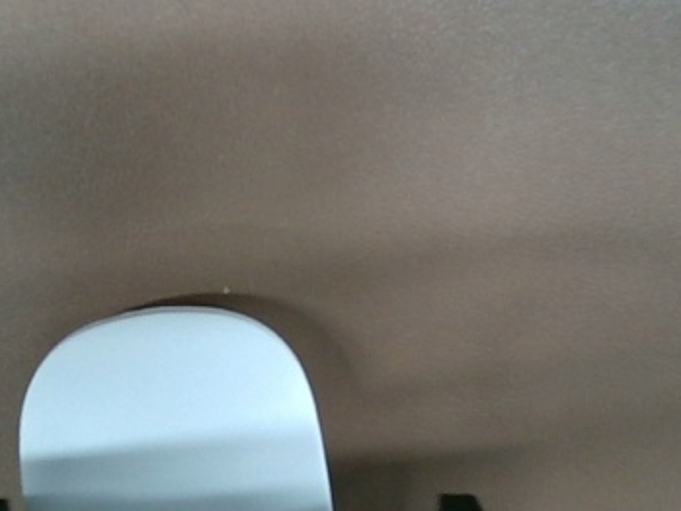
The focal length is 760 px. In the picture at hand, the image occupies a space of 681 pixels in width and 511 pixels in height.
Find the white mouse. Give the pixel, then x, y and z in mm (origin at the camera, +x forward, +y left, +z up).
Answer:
[184,506], at (144, 30, -48)

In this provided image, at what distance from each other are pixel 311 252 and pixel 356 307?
0.015 m

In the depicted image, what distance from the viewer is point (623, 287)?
155mm

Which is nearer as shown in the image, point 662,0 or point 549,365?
point 662,0

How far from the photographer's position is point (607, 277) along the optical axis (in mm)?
154

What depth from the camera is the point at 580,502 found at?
0.170 meters

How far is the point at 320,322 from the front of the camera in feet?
0.501

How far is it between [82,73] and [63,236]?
0.032 m

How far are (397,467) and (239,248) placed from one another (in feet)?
0.192

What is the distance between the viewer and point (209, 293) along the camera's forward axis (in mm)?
149

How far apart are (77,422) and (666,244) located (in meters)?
0.119

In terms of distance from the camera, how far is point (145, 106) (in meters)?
0.137

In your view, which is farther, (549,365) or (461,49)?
(549,365)

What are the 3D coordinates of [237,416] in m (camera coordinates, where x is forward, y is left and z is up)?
(0.144, 0.020, -0.031)

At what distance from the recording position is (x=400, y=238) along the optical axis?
0.487ft

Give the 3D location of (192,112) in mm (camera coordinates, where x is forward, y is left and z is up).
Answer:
(138, 28, 27)

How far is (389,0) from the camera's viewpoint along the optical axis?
135 mm
